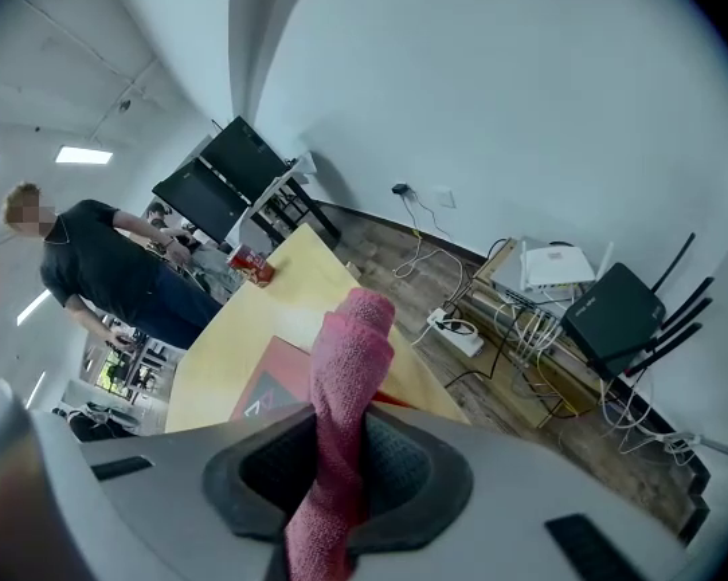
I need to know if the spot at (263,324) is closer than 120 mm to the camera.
No
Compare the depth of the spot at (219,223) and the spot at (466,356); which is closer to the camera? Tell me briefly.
The spot at (466,356), I think.
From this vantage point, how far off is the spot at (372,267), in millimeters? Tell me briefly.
That's 1373 mm.
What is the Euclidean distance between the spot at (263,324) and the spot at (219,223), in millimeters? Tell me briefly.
Best guess: 1016 mm.
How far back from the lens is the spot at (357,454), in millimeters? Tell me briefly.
Roughly 79 mm from the viewpoint.
